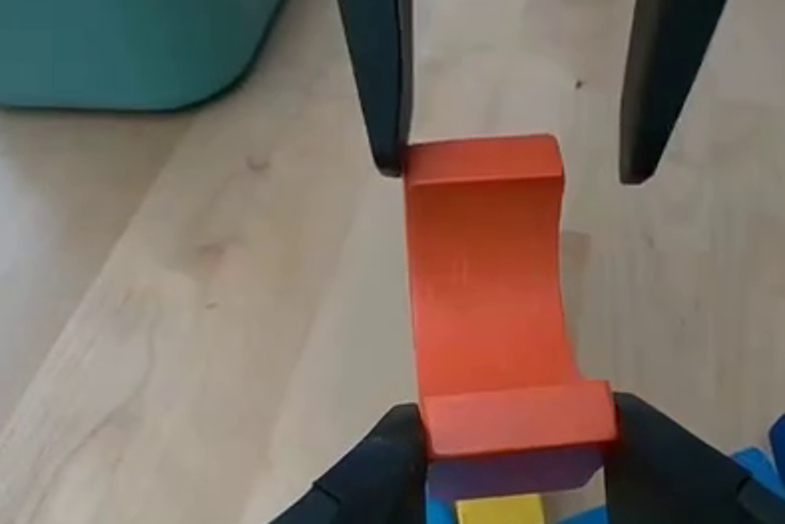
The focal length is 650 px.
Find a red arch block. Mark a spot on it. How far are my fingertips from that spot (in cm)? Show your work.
Where the fingertips would meet: at (499, 445), depth: about 11.0 cm
Red arch block: at (521, 417), depth: about 9.5 cm
Ahead = object depth - fingertip depth = 9.5 - 11.0 = -1.5 cm
Right of the fingertips: about 0.2 cm
Down from the fingertips: about -0.6 cm
Straight-line distance = sqrt(ahead^2 + right^2 + down^2) = sqrt((-1.5)^2 + 0.2^2 + (-0.6)^2) = 1.6 cm
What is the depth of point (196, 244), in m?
0.262
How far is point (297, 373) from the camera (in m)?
0.225
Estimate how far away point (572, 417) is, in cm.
9.5
